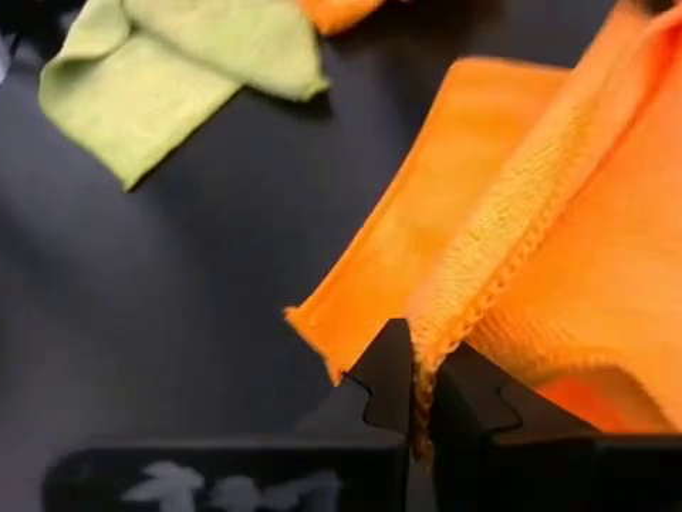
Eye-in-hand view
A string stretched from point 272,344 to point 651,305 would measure 154 mm.
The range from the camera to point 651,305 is 160 mm.
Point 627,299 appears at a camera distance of 160 mm.
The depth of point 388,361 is 79 mm.
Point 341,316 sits 205 mm from the camera.
